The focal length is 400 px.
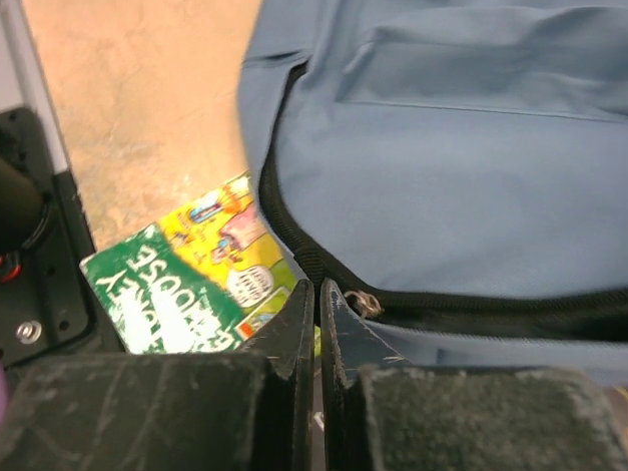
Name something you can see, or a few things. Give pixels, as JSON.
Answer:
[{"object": "small metal pull ring", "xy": [367, 305]}]

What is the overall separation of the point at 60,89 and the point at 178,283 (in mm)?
222

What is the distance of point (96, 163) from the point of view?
1.014ft

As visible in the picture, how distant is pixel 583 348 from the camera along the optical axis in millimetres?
197

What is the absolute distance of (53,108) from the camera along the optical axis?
33.0cm

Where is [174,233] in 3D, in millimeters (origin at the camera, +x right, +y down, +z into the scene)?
(-90, -1, 257)

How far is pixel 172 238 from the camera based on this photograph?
0.256m

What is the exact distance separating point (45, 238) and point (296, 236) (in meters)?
0.182

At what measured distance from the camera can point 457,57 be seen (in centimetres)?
27.4

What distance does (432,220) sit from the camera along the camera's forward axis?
0.802ft

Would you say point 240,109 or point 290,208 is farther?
point 240,109

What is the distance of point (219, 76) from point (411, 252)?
0.747 ft

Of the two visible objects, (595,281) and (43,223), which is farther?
(43,223)

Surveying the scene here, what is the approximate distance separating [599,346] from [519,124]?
0.513 ft

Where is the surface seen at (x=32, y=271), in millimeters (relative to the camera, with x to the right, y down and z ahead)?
(-190, 24, 266)

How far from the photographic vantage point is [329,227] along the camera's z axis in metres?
0.241

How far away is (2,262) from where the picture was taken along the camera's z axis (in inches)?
10.40

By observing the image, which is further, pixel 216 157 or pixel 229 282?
pixel 216 157
